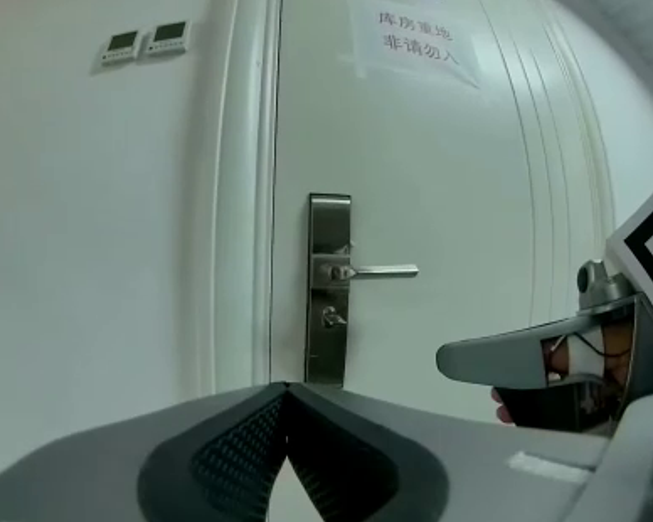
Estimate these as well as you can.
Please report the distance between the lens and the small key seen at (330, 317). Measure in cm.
41.1 cm, roughly.
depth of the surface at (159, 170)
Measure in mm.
Depth: 355 mm.
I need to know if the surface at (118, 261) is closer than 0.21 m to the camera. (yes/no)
No.
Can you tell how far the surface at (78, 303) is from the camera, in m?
Approximately 0.325 m.
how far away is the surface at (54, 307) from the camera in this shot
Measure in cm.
The surface at (54, 307) sits about 31.3 cm away.
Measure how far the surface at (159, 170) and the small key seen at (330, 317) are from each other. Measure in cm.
Approximately 37.9 cm.
